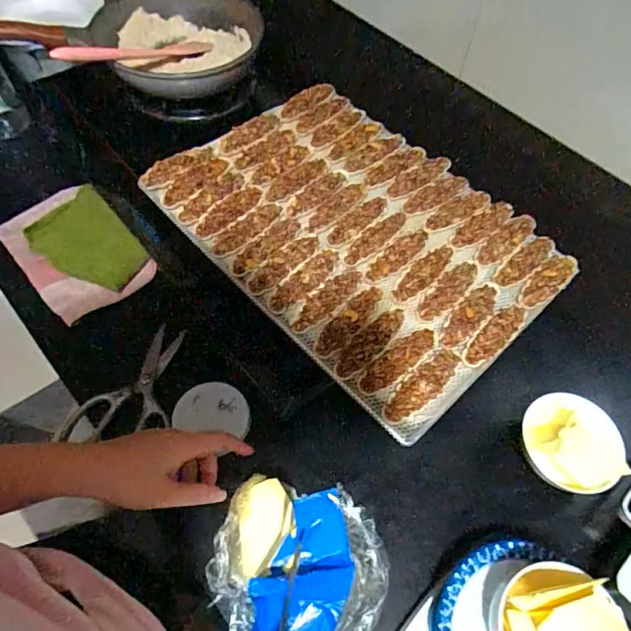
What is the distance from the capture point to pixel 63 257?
2.221ft

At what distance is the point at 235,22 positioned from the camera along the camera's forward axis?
0.773m

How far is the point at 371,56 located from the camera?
0.655m

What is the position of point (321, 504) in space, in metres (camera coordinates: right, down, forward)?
(0.007, 0.211, 0.492)

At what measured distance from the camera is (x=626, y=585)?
0.417 metres

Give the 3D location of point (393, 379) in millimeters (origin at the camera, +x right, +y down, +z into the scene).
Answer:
(77, 63, 438)

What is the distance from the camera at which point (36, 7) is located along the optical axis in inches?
37.48

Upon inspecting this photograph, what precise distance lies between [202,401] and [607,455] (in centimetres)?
46.9

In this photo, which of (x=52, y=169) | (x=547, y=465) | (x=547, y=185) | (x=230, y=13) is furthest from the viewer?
(x=52, y=169)

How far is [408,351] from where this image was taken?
44.8 cm

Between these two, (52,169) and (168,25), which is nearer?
(168,25)

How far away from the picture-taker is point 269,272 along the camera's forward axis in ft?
1.661

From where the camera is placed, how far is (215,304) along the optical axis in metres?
0.642

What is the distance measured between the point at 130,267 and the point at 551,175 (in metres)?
0.577

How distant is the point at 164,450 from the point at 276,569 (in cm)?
18.2

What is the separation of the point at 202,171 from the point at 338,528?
0.453 m

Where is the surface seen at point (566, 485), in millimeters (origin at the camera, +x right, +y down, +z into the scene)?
(282, 190, 484)

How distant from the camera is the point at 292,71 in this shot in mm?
658

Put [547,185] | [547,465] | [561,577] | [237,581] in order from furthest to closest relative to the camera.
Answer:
[547,185], [547,465], [237,581], [561,577]

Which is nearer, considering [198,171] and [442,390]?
[442,390]

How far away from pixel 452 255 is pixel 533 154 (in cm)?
16.5

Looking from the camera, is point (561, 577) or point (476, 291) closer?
point (561, 577)

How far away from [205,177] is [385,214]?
0.227 meters
